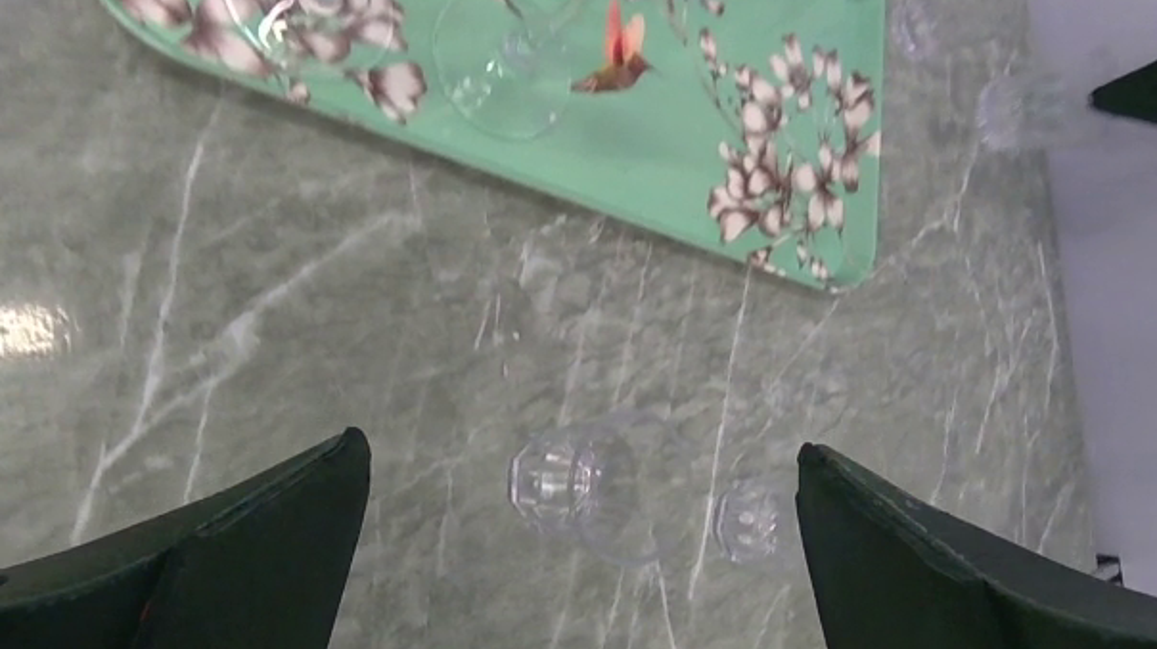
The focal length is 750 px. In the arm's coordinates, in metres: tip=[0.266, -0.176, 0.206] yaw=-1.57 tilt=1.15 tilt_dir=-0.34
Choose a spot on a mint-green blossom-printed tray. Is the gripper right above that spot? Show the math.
Mint-green blossom-printed tray: at (738, 152)
Spot straight below the gripper: (315, 466)
Error right in the image ≈ 0.229 m
Error up in the image ≈ 0.193 m
Image right, in the arm's axes = (cos(yaw), sin(yaw)) = (cos(-1.57), sin(-1.57)) = (0.001, -1.000)
Image up, in the arm's axes = (-sin(yaw), cos(yaw)) = (1.000, 0.001)
Move = error right × image right + error up × image up = 0.229 × (0.001, -1.000) + 0.193 × (1.000, 0.001) = (0.193, -0.229) m
New position = tip + move = (0.266, -0.176) + (0.193, -0.229) = (0.459, -0.405) m
Distance to move = √(0.193² + (-0.229)²) = 0.299 m
Lined up (within 0.02 m)? 0.299 ≥ 0.02, so no
